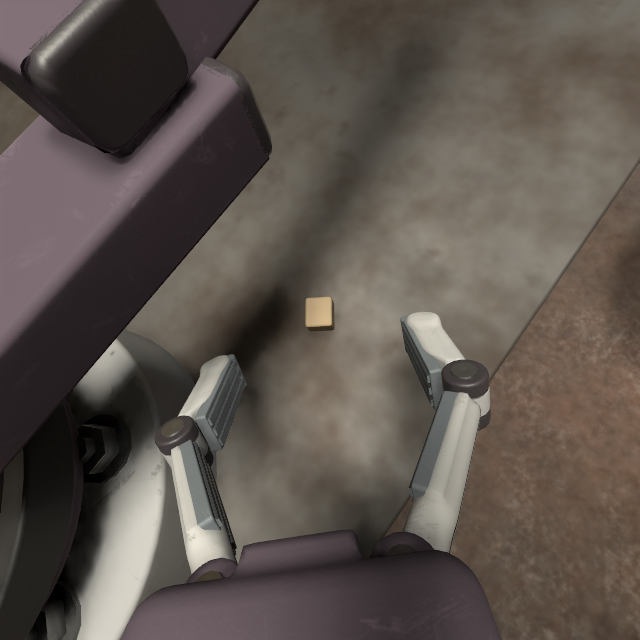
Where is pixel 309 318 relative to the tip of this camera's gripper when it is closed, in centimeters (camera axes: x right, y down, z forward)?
(-0.5, -1.8, 4.8)

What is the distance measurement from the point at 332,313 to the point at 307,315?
13 millimetres

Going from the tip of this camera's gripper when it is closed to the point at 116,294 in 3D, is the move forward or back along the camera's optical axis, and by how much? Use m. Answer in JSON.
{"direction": "back", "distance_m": 0.050}

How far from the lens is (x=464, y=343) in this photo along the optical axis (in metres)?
0.170

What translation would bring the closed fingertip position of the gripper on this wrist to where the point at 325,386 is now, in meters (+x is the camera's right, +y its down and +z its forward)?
(0.003, 0.017, 0.048)

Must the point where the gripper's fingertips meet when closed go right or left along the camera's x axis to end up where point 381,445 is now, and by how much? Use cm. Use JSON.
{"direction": "right", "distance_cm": 2.9}

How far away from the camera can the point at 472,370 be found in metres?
0.092

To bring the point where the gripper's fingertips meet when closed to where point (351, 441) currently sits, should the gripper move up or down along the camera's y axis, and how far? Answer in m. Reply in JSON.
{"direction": "down", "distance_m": 0.042}

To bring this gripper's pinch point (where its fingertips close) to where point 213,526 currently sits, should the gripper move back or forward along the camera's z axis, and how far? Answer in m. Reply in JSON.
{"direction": "back", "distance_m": 0.054}

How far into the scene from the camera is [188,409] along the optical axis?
111 millimetres

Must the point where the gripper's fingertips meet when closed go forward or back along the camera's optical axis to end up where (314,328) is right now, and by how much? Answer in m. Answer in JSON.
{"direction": "forward", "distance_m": 0.050}

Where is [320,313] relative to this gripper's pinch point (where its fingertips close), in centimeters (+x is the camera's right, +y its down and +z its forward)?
(0.0, -2.0, 4.7)

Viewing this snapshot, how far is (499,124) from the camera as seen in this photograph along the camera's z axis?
0.200m

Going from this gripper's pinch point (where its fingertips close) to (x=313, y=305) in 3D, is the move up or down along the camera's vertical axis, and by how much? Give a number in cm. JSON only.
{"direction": "up", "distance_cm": 2.4}

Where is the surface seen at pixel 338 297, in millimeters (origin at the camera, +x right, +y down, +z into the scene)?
(10, -12, 188)

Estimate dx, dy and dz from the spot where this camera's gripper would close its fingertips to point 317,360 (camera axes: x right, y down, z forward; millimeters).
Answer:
(-1, 4, 52)

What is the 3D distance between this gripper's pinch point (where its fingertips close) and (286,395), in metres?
0.057

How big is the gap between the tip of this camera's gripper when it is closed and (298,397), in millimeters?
55

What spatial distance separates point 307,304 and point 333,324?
17 millimetres

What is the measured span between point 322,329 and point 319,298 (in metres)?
0.016
